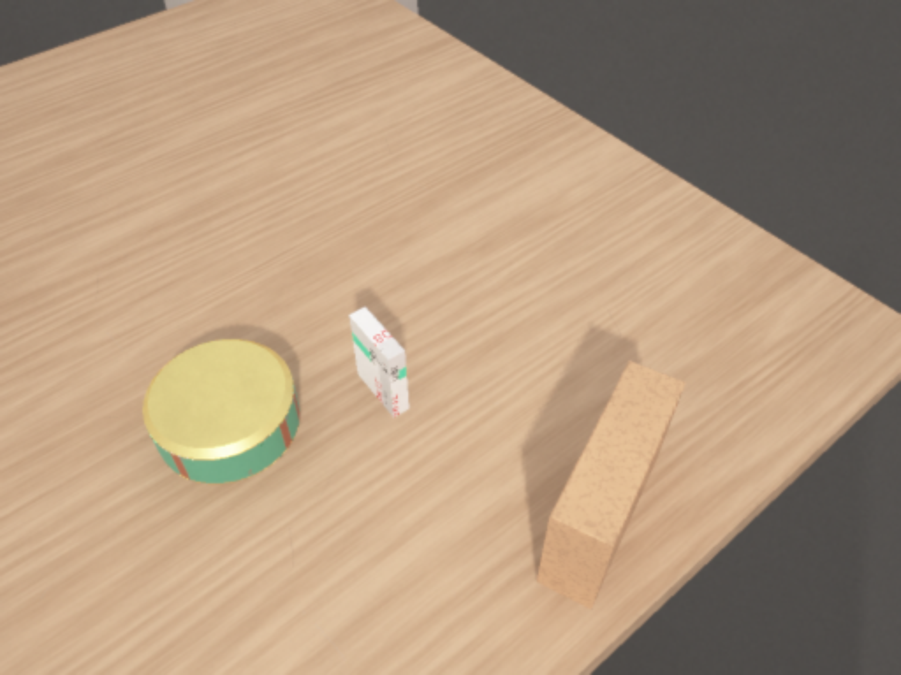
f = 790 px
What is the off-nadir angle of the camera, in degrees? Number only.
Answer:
40
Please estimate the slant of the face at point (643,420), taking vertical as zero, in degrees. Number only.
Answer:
90
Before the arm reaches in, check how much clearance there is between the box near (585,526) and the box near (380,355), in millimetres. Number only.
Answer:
115
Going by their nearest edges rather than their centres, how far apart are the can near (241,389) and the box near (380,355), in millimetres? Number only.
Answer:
41
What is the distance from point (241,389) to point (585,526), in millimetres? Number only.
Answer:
212
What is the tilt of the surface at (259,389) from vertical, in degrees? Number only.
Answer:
90
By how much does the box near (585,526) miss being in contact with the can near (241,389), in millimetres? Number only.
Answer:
161
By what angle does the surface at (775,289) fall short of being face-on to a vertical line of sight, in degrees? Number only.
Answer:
0
